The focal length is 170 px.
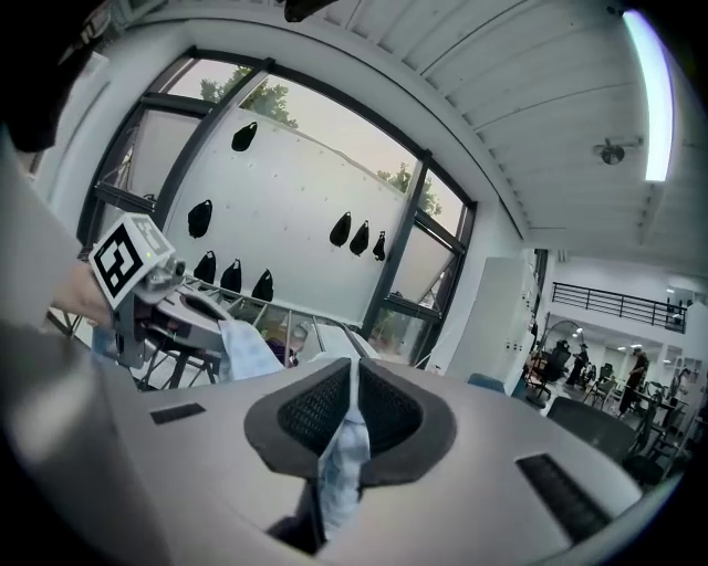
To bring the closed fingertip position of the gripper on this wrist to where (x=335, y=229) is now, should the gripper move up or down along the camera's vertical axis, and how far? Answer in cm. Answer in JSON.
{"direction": "up", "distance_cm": 39.3}

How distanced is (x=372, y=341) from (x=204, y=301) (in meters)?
1.516

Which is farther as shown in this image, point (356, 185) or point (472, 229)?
point (472, 229)

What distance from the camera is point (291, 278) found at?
3.662ft

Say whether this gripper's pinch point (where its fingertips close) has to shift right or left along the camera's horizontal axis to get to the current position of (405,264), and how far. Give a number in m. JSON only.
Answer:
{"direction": "right", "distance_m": 0.461}

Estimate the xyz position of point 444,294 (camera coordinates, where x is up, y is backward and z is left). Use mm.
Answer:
(-208, -1737, -983)

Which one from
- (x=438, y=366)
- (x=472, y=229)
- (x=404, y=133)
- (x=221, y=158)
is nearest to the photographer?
(x=221, y=158)

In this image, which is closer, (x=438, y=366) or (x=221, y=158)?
(x=221, y=158)

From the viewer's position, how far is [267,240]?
1022mm

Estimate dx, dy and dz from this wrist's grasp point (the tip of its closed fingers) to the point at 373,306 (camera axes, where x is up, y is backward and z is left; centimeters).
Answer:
(-19.2, -120.6, -14.4)

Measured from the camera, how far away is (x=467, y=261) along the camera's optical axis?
165.3 cm

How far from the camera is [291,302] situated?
113.5 cm

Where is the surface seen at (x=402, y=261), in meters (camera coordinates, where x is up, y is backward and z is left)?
(0.133, -1.483, -0.417)

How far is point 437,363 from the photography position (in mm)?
1515

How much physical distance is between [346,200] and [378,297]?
79.6cm

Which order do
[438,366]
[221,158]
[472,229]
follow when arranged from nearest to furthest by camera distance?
[221,158] < [438,366] < [472,229]

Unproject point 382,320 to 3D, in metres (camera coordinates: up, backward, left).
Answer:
(-0.415, -1.534, -0.245)

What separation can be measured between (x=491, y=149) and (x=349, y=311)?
2.140 metres

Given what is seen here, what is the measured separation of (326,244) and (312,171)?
54.7 centimetres

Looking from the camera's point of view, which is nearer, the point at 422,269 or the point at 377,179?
the point at 377,179

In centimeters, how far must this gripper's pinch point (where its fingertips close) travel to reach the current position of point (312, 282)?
111.5

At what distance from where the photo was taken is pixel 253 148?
88.2 centimetres

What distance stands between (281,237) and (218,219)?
0.444 metres

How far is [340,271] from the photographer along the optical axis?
1249 mm

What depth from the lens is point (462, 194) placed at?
5.504ft

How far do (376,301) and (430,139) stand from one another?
1.574m

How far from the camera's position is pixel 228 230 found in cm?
91.2
